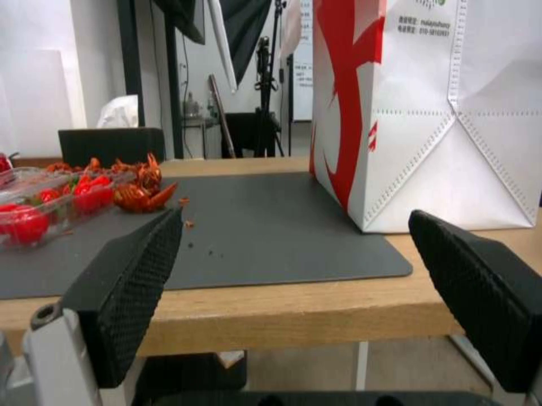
1. Report the depth value at the takeout bag located at (429, 113). No need to be exact.
254 millimeters
2. what depth is the point at (401, 332) at
No need to be exact.
183 millimeters
3. From the camera, how far is the point at (37, 105)? No need to be exact.
736 millimeters
4. Can you tell how much farther the camera is from the point at (299, 61) than from the point at (314, 248)? No need to be exact.
2248 millimeters
